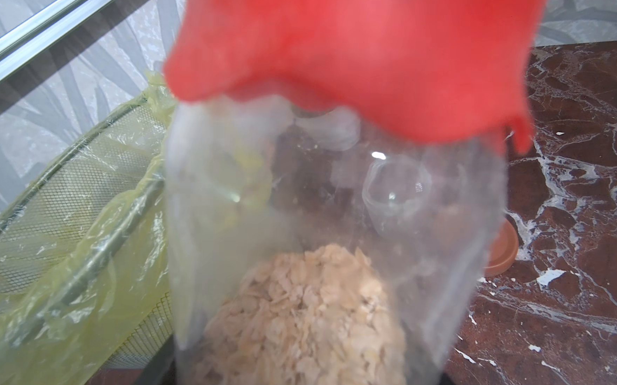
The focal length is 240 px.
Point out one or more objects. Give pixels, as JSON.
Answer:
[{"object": "tilted jar", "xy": [221, 199]}]

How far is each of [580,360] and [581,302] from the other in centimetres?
5.2

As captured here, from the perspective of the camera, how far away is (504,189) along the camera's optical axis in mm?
335

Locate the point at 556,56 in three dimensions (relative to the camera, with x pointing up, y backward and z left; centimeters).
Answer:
(22.2, -41.9, -43.0)

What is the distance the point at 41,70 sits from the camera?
1.094ft

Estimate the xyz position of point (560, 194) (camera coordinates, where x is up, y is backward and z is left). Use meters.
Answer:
(-0.002, -0.304, -0.315)

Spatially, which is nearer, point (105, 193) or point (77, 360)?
point (77, 360)

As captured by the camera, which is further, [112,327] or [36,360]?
[112,327]

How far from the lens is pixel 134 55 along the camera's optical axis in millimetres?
408

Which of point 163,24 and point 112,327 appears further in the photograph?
point 163,24

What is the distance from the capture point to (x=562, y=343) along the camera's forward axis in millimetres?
236

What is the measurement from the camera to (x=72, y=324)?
11.5 cm

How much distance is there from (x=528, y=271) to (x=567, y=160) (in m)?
0.161

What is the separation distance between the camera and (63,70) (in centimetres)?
35.1

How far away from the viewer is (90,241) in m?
0.119

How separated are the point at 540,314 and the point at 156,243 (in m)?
0.362

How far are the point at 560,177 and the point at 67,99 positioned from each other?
722mm

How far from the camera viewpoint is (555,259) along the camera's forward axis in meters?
0.272
